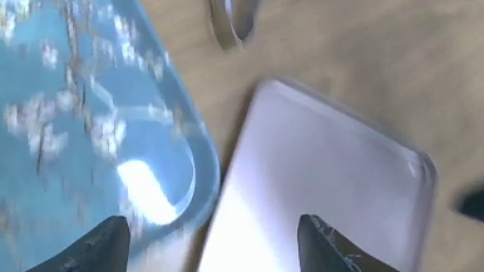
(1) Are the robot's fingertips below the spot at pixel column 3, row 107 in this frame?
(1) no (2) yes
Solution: 2
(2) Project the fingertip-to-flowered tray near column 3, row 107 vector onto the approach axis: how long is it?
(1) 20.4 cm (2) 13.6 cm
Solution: 2
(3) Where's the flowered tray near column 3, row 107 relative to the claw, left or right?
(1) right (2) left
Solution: 2
